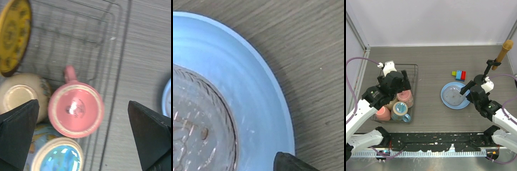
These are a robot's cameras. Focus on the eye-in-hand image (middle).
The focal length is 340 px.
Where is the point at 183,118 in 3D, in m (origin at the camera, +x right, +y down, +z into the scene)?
(-0.057, 0.025, 0.251)

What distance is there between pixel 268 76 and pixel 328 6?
0.207 ft

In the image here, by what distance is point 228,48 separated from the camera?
0.231m

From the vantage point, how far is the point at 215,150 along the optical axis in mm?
239

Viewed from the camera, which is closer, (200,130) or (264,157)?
(264,157)

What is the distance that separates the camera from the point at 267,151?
222 mm

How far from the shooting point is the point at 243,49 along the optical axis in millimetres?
222

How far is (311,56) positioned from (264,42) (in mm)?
33

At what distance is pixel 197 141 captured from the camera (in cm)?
24.5

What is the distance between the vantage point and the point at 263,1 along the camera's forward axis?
249mm

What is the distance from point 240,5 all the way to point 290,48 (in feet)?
0.165

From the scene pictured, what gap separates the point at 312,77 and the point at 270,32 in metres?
0.043

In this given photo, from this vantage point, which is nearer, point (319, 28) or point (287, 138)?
point (287, 138)

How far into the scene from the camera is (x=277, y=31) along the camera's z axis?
0.799 ft

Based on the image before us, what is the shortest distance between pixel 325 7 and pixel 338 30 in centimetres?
1.8

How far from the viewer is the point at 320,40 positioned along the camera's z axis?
23.5cm

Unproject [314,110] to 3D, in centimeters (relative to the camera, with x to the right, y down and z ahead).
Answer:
(3.5, 1.7, 23.1)

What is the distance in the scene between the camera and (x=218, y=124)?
0.790 feet

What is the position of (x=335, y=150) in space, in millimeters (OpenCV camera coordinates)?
(48, 42, 224)

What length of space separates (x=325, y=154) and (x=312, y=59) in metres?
0.062
